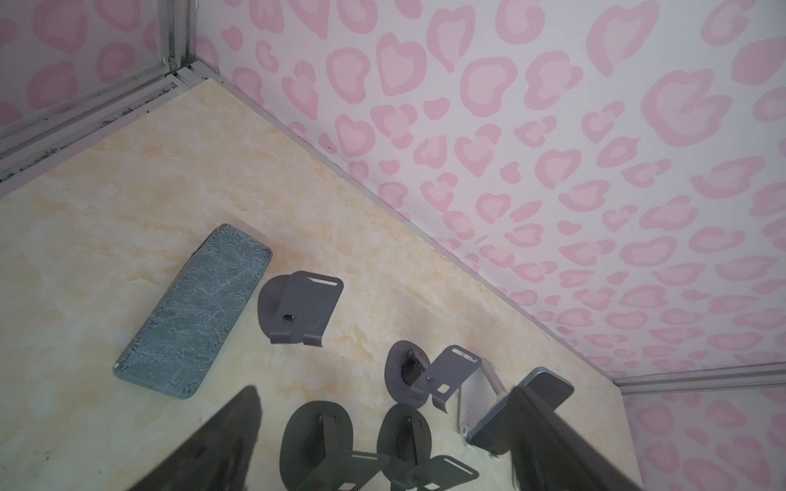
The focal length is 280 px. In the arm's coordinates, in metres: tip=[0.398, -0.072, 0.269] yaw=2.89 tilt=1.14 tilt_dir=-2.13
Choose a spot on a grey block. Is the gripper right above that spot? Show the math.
Grey block: pixel (165, 362)
Going straight down, the gripper lands at: (242, 422)
Gap right in the image ≈ -0.080 m
Gap up in the image ≈ 0.040 m
Image right, in the arm's axes = (cos(yaw), sin(yaw)) = (cos(2.89), sin(2.89)) = (-0.969, 0.249)
Image up, in the arm's axes = (-sin(yaw), cos(yaw)) = (-0.249, -0.969)
Move = gap right × image right + gap up × image up = -0.080 × (-0.969, 0.249) + 0.040 × (-0.249, -0.969) = (0.068, -0.059) m
Goal = tip + move = (0.398, -0.072) + (0.068, -0.059) = (0.466, -0.131) m
Length of the move = √(0.068² + (-0.059)²) = 0.090 m
Lined up (within 0.02 m)? 0.090 ≥ 0.02, so no
